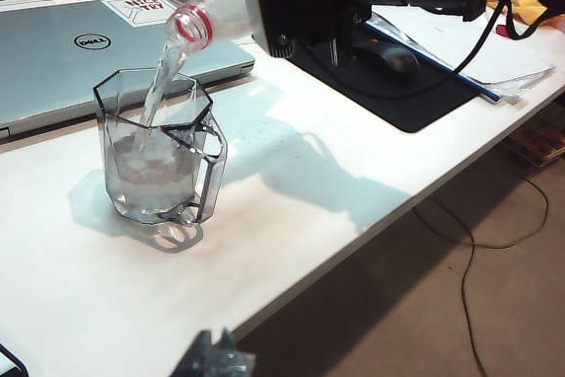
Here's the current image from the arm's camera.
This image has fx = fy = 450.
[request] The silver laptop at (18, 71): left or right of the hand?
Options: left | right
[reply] left
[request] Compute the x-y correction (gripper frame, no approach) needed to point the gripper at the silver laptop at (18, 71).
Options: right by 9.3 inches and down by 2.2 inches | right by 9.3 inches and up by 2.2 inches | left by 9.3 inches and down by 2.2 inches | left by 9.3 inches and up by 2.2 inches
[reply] left by 9.3 inches and down by 2.2 inches
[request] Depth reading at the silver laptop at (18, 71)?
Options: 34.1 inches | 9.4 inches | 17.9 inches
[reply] 17.9 inches
